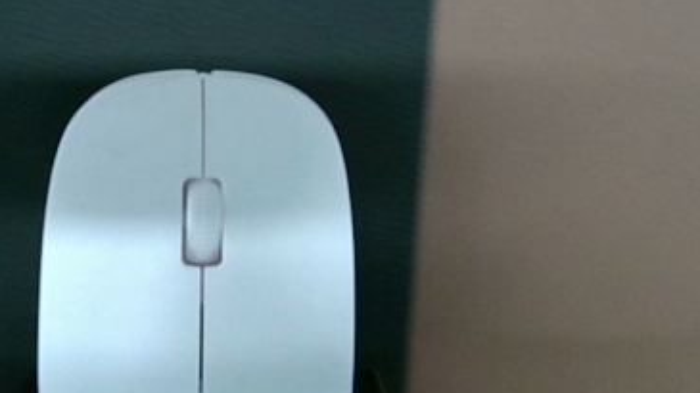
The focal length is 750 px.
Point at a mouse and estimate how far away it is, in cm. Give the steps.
Position in the image: (196, 313)
Edge pixels: (37, 323), (353, 323)
Size in pixels = 353 - 37 = 316 px
Physical size ~ 5.7 cm
Depth = focal length * physical size / size in pixels = 750 * 5.7 / 316 = 13.5 cm
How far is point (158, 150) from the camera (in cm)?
13.6
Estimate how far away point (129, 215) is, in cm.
13.4
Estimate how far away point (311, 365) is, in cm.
13.6
